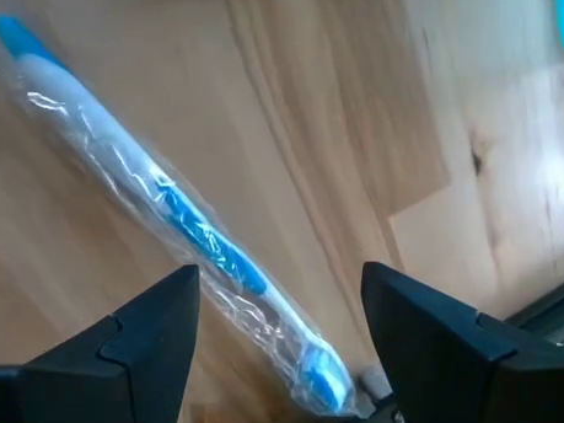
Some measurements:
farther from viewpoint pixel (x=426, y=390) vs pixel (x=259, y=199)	pixel (x=259, y=199)
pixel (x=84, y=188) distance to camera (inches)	4.9
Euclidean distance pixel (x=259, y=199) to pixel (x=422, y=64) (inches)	3.1
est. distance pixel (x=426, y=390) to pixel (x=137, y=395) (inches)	2.1
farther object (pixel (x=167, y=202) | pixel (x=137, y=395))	pixel (x=167, y=202)
